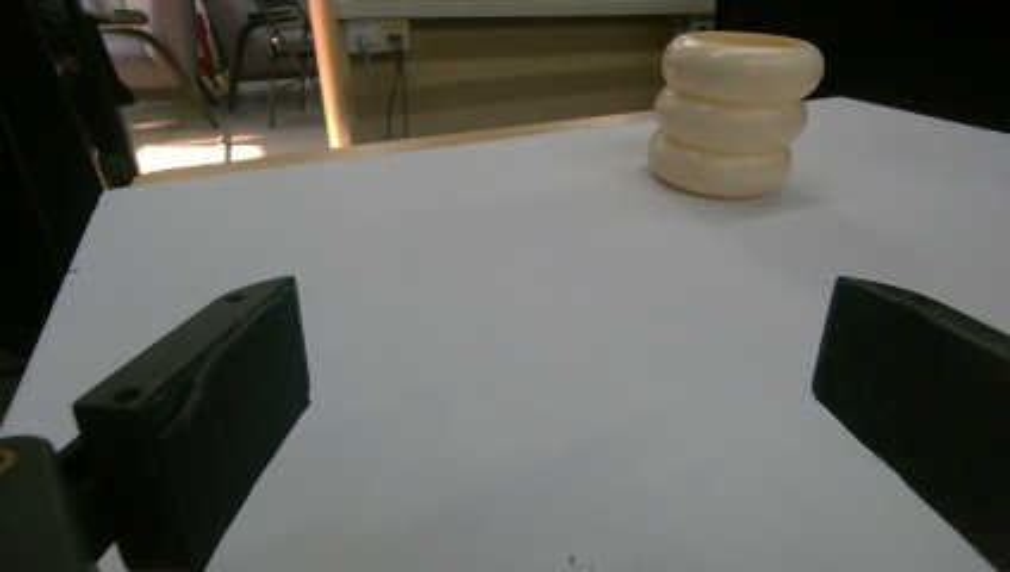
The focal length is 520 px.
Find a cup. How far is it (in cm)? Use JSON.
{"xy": [742, 77], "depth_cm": 32.2}
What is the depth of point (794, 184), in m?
0.40
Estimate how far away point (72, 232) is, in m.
1.17
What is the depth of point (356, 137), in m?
1.57
